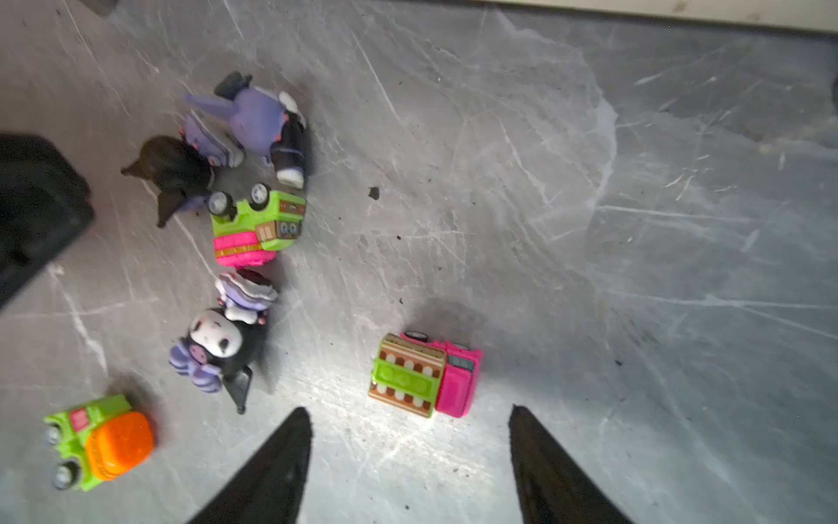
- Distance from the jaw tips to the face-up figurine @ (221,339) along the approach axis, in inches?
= 2
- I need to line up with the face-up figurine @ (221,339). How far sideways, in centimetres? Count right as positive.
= -9
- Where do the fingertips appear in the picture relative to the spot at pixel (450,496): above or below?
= Above.
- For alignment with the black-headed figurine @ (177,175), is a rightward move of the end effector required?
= Nope.
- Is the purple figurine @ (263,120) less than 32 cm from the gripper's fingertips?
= Yep.
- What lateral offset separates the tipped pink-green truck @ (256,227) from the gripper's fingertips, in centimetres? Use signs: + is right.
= -8
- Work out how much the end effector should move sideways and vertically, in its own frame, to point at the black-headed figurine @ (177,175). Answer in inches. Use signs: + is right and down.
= -5, -2
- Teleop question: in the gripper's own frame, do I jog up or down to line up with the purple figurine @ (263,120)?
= up
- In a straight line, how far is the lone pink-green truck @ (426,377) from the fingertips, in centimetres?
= 3
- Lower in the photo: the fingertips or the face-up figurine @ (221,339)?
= The fingertips.
